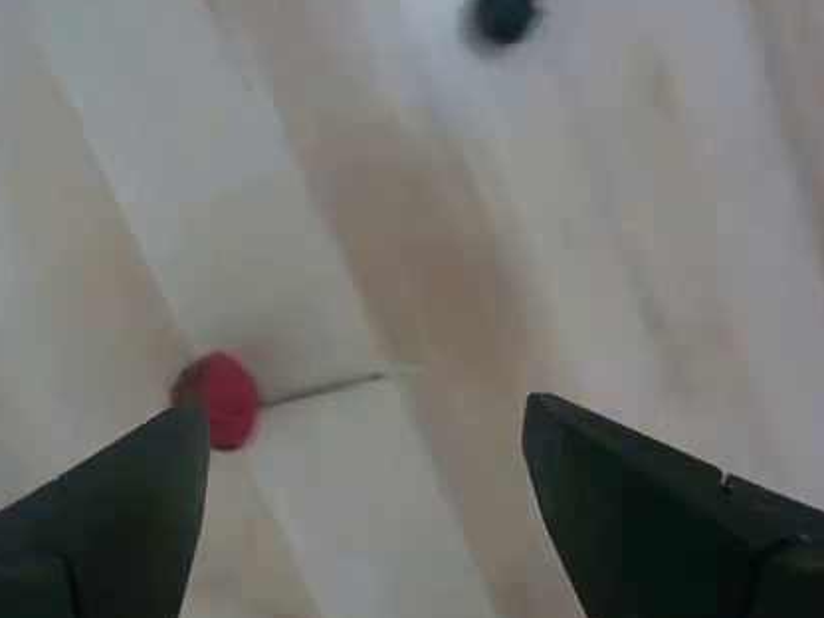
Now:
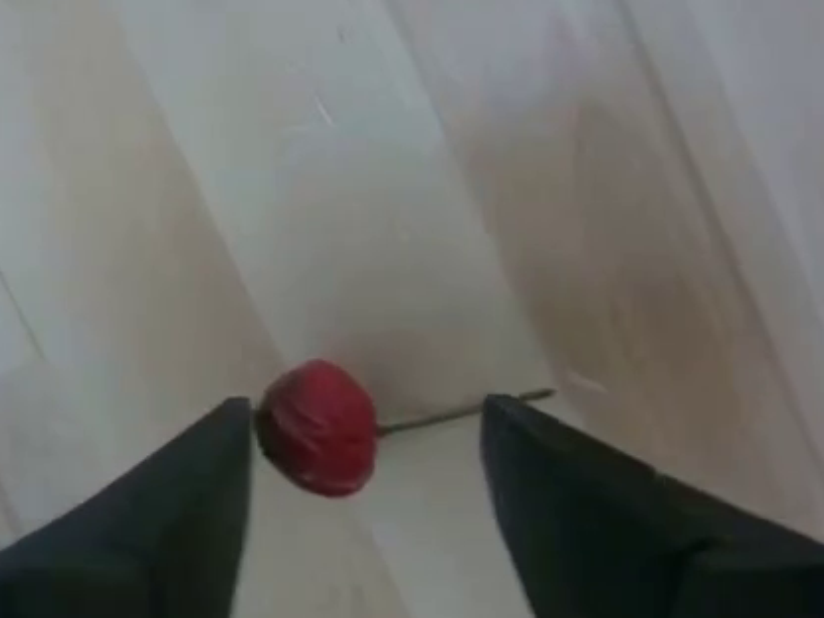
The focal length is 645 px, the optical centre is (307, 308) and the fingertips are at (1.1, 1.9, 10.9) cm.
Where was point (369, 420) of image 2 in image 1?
[254, 396]
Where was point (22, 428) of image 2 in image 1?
out of view
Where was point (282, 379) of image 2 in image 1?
[190, 367]
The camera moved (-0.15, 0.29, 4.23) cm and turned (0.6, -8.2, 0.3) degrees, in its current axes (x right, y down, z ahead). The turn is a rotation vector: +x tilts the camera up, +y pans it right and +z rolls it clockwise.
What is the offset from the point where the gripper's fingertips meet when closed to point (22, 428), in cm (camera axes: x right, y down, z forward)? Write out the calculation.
Same point in image 1: out of view, so can't triangulate
Depth by eye: about 13.2 cm
Right of the camera = (x - centre x) * depth / focal length = (22 - 307) * 13.2 / 645 = -5.8 cm
Down from the camera = (y - centre y) * depth / focal length = (428 - 308) * 13.2 / 645 = 2.5 cm
Offset = (right, down, depth) - fingertips = (-5.8, 2.5, 13.2) - (1.1, 1.9, 10.9) = (-6.9, 0.6, 2.3) cm
Is that point where the fingertips would close? no
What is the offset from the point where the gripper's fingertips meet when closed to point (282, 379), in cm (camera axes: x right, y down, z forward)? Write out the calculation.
Same point in image 1: (190, 367)
Lens distortion: small
Corrected for the turn = (190, 367) rotated by (-0.6, 8.2, -0.3) degrees = (284, 373)
Parallax in y = 373 - 379 = -6 px, too small to triangulate
Depth by eye: about 11.5 cm
Right of the camera = (x - centre x) * depth / focal length = (282 - 307) * 11.5 / 645 = -0.4 cm
Down from the camera = (y - centre y) * depth / focal length = (379 - 308) * 11.5 / 645 = 1.3 cm
Offset = (right, down, depth) - fingertips = (-0.4, 1.3, 11.5) - (1.1, 1.9, 10.9) = (-1.5, -0.6, 0.6) cm
Is that point where the fingertips would close? maybe
